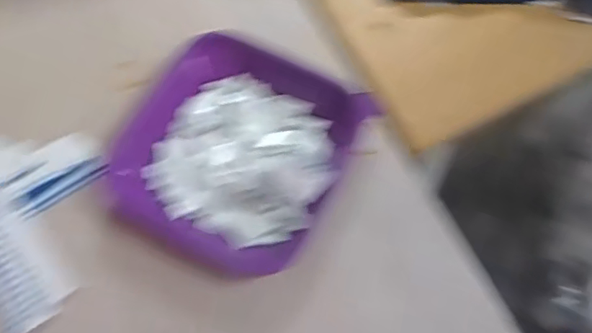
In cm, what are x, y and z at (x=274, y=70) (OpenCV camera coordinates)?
(-2.0, -9.0, 53.7)

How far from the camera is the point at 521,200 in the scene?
2.758 feet

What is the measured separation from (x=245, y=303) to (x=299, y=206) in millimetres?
88

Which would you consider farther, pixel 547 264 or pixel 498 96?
pixel 547 264

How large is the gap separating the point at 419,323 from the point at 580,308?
361 mm

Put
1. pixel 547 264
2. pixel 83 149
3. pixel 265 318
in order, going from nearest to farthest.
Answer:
pixel 265 318 < pixel 83 149 < pixel 547 264

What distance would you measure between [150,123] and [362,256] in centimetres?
22.3

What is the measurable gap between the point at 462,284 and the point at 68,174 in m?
0.359

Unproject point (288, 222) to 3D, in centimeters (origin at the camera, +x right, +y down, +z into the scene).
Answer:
(-0.6, 4.5, 47.5)

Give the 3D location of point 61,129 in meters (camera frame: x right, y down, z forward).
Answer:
(-0.218, -0.035, 0.549)

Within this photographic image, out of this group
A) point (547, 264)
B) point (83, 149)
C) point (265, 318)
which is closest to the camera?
point (265, 318)

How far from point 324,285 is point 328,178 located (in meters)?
0.092

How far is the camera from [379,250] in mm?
489

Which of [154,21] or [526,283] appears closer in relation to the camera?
[154,21]

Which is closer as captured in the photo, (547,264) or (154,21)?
(154,21)

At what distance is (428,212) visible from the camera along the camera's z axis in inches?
19.34

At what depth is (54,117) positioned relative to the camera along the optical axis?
0.553 metres

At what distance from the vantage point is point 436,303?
1.549 ft

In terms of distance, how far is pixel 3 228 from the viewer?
0.517 metres

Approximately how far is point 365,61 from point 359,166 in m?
0.118

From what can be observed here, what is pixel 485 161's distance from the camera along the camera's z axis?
2.990ft

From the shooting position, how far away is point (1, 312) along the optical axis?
49.0 cm

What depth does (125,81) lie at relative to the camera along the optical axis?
0.563 metres
